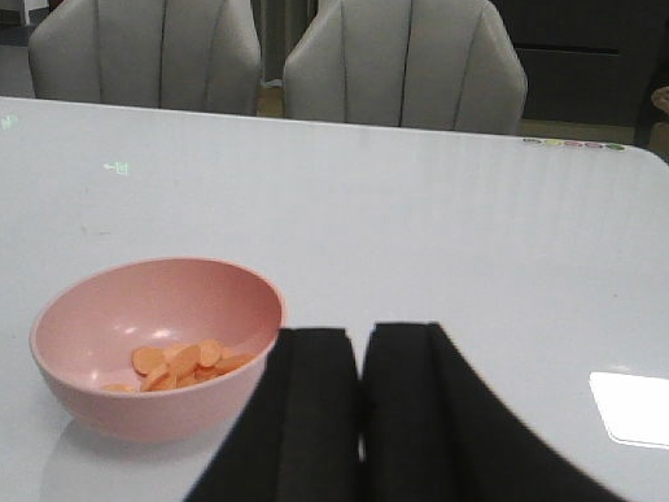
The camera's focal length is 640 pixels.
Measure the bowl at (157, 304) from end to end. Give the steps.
Actual span ≈ 12.7 cm
Endpoints: (49, 386), (285, 307)
Span in pixels = sqrt((285 - 49)^2 + (386 - 307)^2) = 249 px
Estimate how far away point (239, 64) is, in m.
1.28
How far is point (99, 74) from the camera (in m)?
1.38
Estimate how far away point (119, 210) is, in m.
0.61
